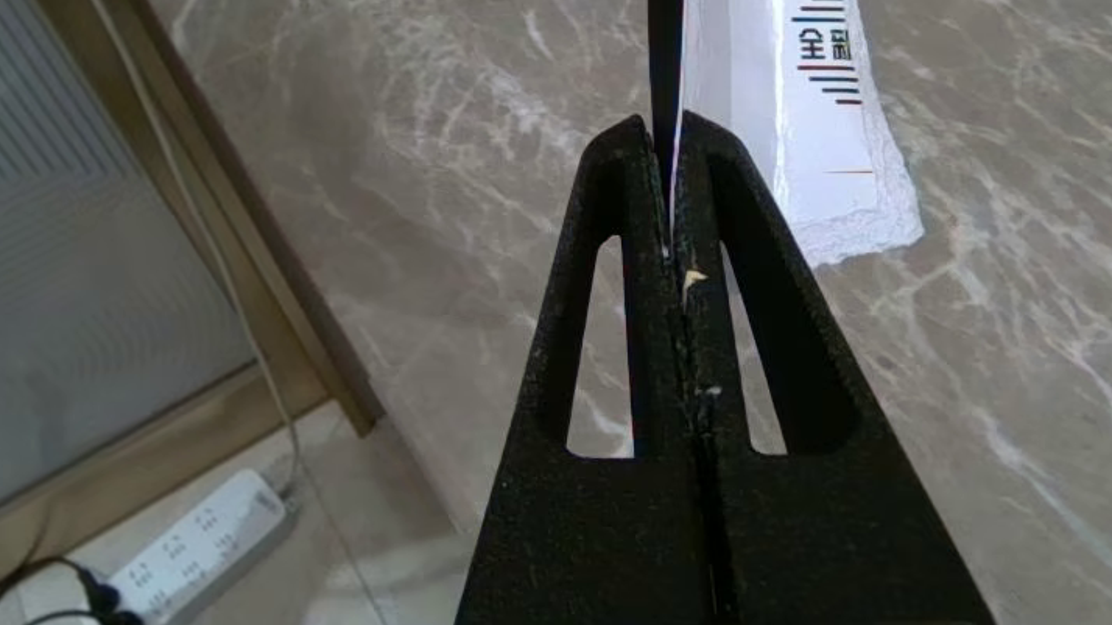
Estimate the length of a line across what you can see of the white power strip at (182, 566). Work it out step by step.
Actual size ~ 8.7 cm
Edges: (157, 538), (210, 597)
Apparent size = sqrt((210 - 157)**2 + (597 - 538)**2) = 79 px
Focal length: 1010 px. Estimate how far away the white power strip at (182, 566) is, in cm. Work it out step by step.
Distance from the camera = focal length * actual size / apparent size = 1010 * 8.7 / 79 = 111.2 cm
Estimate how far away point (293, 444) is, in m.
1.145
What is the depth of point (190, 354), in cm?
103.0
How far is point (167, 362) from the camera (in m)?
1.017
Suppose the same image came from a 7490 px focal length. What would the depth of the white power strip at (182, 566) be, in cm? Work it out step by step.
Distance from the camera = focal length * actual size / apparent size = 7490 * 8.7 / 79 = 824.8 cm
